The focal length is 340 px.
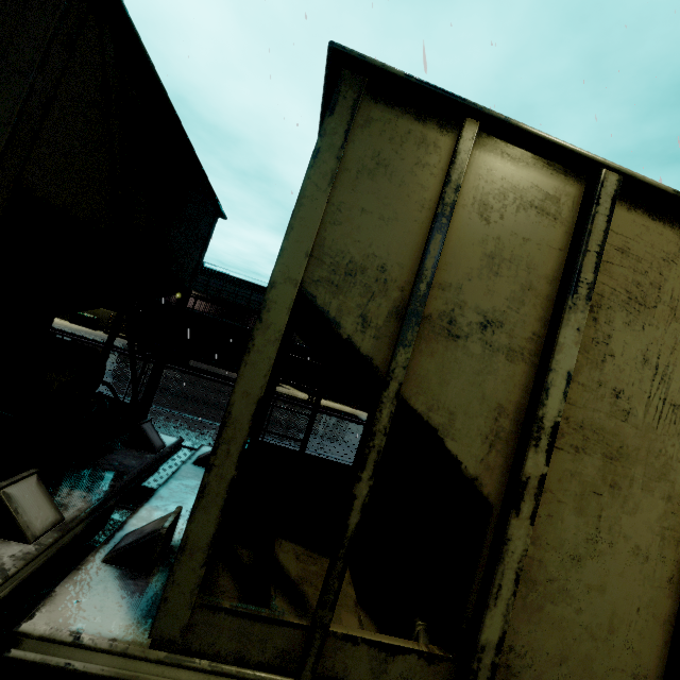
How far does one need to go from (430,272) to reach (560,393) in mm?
892

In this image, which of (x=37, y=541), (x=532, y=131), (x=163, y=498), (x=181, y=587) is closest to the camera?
(x=181, y=587)

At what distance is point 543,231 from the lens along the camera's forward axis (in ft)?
5.97

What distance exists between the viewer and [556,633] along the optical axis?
1.73 meters

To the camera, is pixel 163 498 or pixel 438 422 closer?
pixel 438 422

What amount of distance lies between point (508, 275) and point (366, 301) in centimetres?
78

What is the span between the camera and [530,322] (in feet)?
5.86

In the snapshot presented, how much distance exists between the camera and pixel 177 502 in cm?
273

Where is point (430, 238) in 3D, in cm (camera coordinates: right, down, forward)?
(45, -50, 169)

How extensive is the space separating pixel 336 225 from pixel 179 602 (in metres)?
1.85

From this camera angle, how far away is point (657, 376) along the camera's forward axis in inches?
73.9

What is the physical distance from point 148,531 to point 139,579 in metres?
0.23

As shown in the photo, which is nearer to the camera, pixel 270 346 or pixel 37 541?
pixel 270 346

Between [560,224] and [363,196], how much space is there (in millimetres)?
1085

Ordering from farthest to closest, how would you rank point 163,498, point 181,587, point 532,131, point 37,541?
point 163,498
point 37,541
point 532,131
point 181,587

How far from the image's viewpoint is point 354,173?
1.69 meters

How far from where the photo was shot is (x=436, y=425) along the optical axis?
1693 millimetres

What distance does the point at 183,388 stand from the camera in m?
16.1

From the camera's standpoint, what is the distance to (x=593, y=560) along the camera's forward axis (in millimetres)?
1778

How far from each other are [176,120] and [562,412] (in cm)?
325

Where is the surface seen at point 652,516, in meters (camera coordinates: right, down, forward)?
(1.69, 0.96, 1.84)

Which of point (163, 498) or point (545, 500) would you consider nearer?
point (545, 500)

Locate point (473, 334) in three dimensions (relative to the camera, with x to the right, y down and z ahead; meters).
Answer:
(0.68, -0.03, 1.74)
